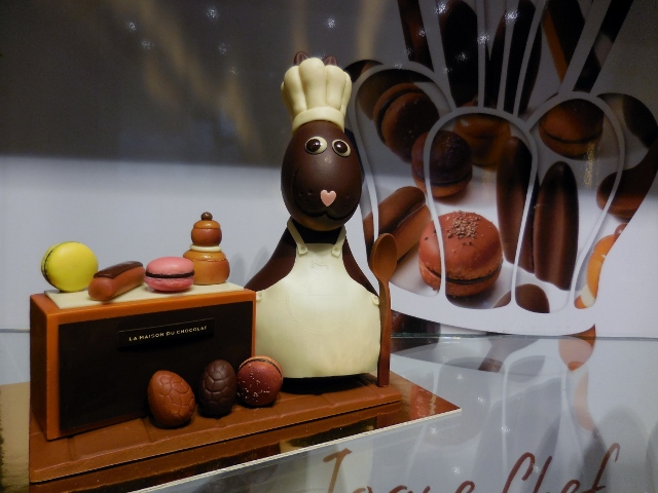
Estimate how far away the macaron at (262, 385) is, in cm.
41.6
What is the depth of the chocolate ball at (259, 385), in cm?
41.6
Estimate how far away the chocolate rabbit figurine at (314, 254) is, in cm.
48.1
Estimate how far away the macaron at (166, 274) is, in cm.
42.5
